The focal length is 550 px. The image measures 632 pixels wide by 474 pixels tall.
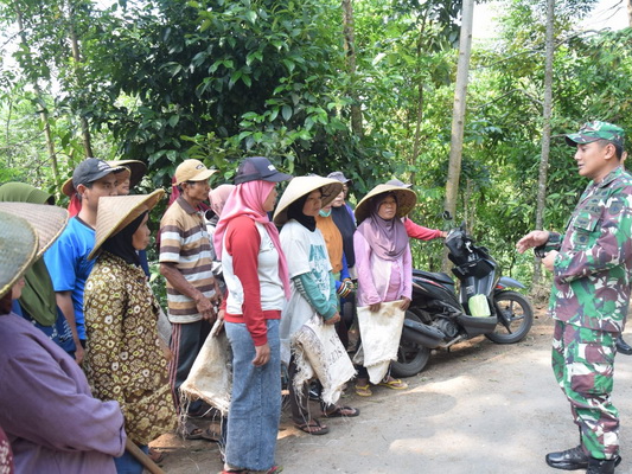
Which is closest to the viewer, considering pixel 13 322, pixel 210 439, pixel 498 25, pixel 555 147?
pixel 13 322

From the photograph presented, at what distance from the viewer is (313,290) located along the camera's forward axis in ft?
12.2

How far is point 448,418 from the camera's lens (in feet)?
13.1

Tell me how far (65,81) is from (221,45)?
202 cm

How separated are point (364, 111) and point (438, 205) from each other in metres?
3.17

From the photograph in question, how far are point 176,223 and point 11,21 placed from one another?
20.5ft

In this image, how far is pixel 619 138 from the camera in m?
3.13

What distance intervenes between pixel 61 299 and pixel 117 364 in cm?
60

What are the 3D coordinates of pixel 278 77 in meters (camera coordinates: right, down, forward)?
(-0.40, -1.70, 5.82)

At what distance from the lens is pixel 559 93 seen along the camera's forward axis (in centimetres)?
881

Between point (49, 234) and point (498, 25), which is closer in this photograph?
point (49, 234)

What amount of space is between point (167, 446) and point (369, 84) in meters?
3.82

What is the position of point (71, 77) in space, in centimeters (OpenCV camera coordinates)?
(-272, -177, 608)

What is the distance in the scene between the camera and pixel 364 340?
4.60 meters

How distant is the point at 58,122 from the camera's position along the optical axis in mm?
9325

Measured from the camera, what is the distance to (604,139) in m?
3.10

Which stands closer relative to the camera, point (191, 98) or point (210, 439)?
point (210, 439)

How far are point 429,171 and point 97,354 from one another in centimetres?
717

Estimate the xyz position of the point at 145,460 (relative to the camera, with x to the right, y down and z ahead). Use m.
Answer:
(-0.73, 0.96, 2.34)

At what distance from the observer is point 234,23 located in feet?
17.0

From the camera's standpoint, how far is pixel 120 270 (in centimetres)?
258

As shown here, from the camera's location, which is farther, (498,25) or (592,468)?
(498,25)

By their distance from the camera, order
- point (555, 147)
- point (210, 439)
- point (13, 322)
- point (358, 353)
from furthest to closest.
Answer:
point (555, 147)
point (358, 353)
point (210, 439)
point (13, 322)
